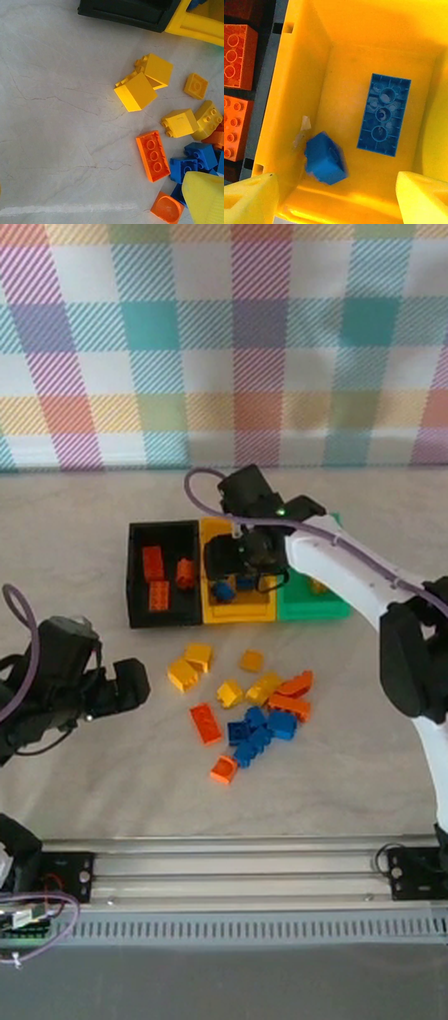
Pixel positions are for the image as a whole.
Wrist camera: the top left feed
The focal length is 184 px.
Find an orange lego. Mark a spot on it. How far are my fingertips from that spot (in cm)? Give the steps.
Where the fingertips would meet: pixel (90, 181), depth ≈ 9.3 cm
Orange lego: pixel (153, 155), depth ≈ 25.2 cm
Forward = object depth − fingertip depth = 25.2 − 9.3 = 15.9 cm
Right of the fingertips ≈ 8.8 cm
Down from the fingertips ≈ 2.4 cm
Distance = √(forward² + right² + down²) = √(15.9² + 8.8² + 2.4²) = 18.3 cm
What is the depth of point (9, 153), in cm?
20.6
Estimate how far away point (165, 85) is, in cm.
24.1
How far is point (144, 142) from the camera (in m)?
0.248
